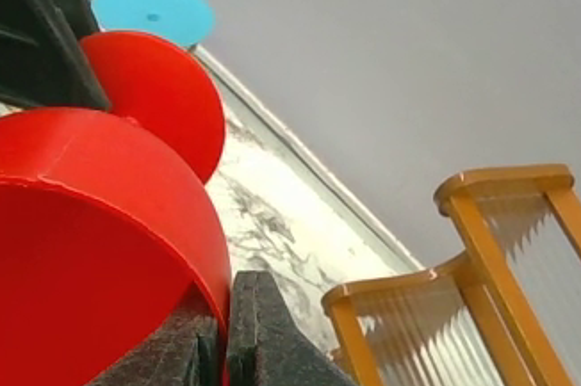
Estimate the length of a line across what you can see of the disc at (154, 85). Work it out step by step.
True size ≈ 6.2 cm
Edges: (90, 35), (223, 139)
Apparent size = √((223 − 90)² + (139 − 35)²) = 169 px
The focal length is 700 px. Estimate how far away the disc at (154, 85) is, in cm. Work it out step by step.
Distance = focal length × true size / apparent size = 700 × 6.2 / 169 = 25.7 cm
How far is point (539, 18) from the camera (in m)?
0.593
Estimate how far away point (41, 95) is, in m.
0.248
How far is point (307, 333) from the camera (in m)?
0.716
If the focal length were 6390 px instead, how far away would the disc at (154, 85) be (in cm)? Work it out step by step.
Distance = focal length × true size / apparent size = 6390 × 6.2 / 169 = 234.4 cm
